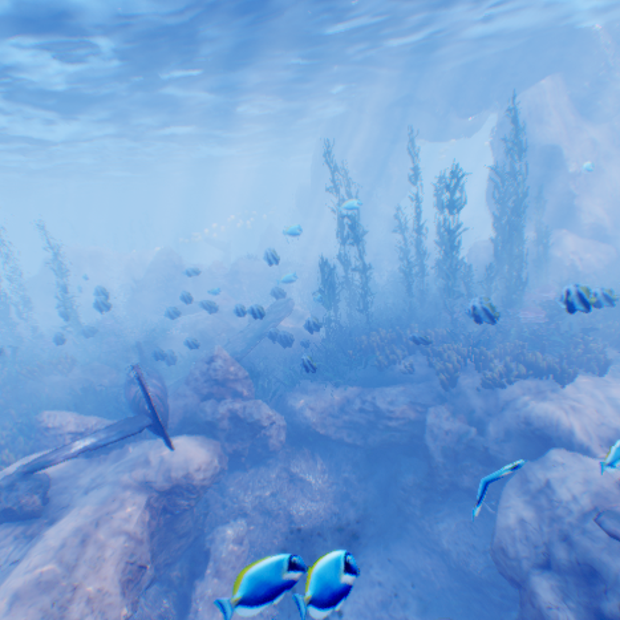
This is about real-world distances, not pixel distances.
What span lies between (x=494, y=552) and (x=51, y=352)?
22.0 metres

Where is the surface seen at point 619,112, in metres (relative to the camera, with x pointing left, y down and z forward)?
(-16.61, -10.49, 23.61)

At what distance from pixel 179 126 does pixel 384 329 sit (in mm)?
23287

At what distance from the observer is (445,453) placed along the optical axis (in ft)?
38.5

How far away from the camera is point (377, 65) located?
77.6 feet

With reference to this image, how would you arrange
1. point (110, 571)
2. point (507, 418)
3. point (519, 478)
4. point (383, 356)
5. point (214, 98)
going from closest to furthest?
point (110, 571) → point (519, 478) → point (507, 418) → point (383, 356) → point (214, 98)

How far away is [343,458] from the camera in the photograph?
13637mm

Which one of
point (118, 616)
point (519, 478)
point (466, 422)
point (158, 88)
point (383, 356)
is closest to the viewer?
point (118, 616)

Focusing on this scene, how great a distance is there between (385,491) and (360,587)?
3.12 m

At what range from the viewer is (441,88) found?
27.2 meters

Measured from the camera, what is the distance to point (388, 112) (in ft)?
97.2

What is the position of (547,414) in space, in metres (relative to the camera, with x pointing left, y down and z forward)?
(-5.78, 2.59, 10.15)

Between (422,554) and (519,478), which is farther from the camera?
(422,554)

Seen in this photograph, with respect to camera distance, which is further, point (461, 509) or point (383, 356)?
point (383, 356)

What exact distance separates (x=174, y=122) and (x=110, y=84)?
9.55 m

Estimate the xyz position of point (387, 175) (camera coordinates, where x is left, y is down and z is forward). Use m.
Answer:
(-6.37, -10.89, 35.96)

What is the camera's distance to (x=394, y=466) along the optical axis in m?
13.5

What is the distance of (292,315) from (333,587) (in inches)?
692

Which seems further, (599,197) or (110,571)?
(599,197)

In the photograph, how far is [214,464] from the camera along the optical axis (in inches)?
413

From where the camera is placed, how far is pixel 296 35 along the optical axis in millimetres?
18008

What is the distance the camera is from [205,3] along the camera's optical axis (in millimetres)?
14397

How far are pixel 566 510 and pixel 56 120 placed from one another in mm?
29814
